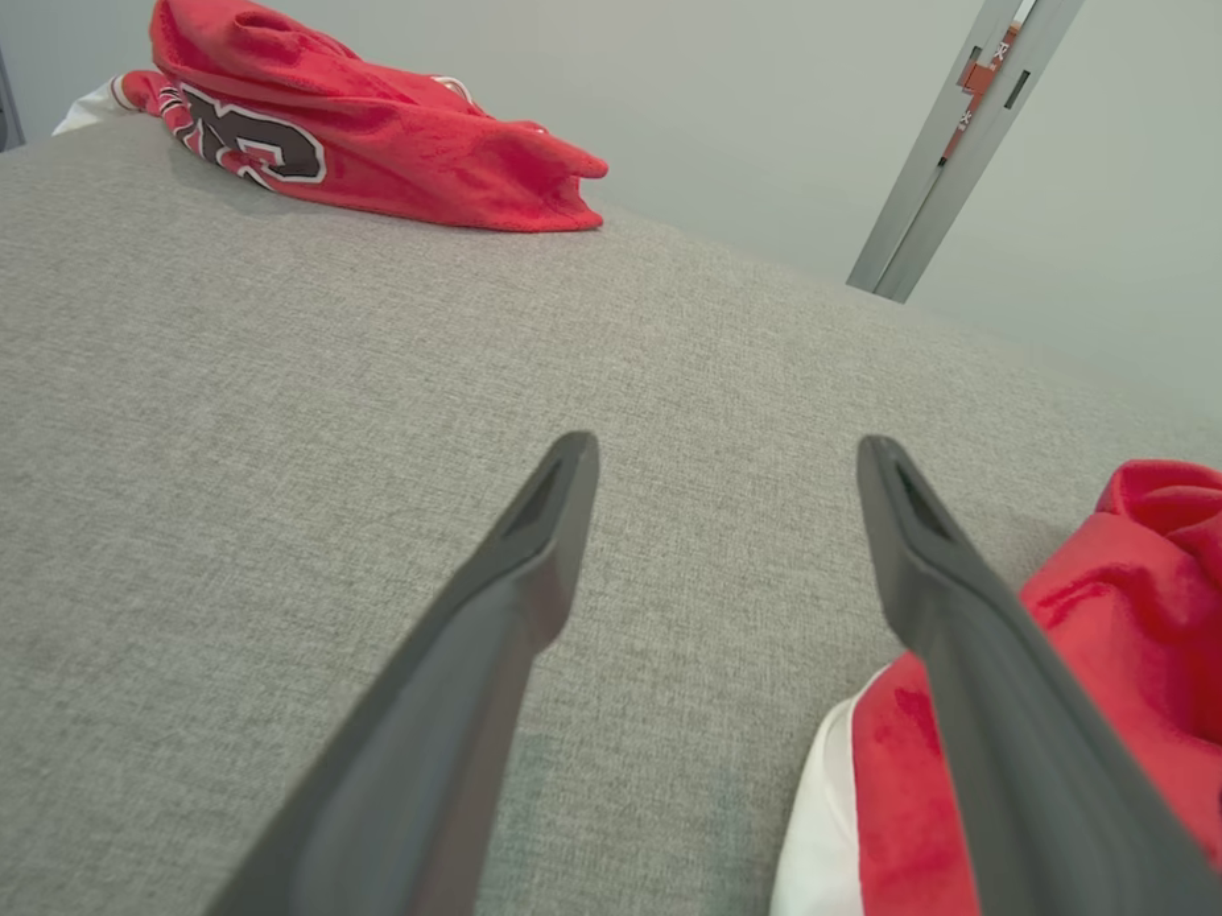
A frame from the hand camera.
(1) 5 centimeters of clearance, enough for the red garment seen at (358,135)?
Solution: No.
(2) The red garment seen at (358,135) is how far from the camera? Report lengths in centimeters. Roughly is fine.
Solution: 27
